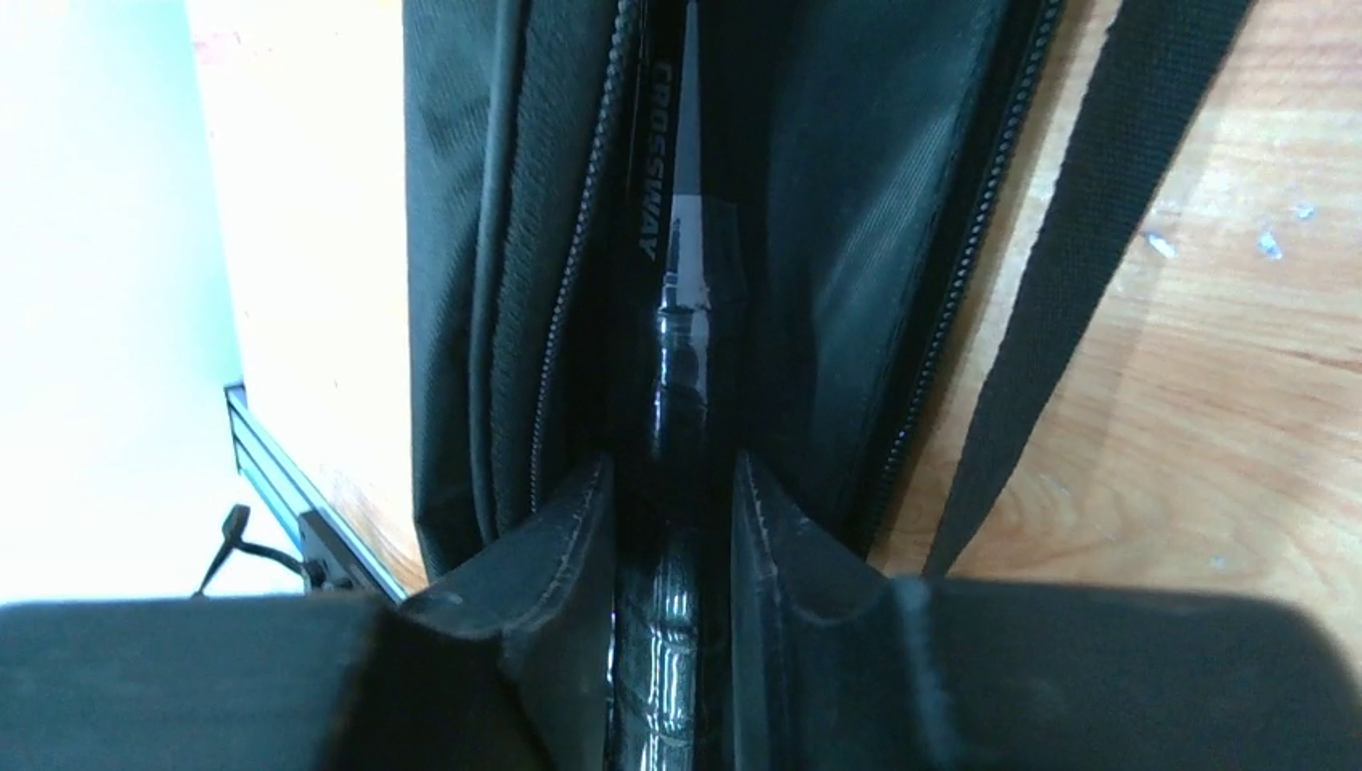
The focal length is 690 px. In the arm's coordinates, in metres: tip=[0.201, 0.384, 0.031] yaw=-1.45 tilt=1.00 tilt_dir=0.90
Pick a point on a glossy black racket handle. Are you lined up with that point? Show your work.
Glossy black racket handle: pixel (678, 322)
Where the gripper would land if lowered straight down: (646, 464)
Gap right in the picture ≈ 0.022 m
Gap up in the picture ≈ 0.035 m
Picture right, in the arm's axes = (cos(yaw), sin(yaw)) = (cos(-1.45), sin(-1.45)) = (0.121, -0.993)
Picture up, in the arm's axes = (-sin(yaw), cos(yaw)) = (0.993, 0.121)
Move = gap right × picture right + gap up × picture up = 0.022 × (0.121, -0.993) + 0.035 × (0.993, 0.121) = (0.037, -0.018) m
Goal = tip + move = (0.201, 0.384) + (0.037, -0.018) = (0.238, 0.366) m
Distance to move = √(0.037² + (-0.018)²) = 0.041 m
Lined up (within 0.02 m)? 0.041 ≥ 0.02, so no
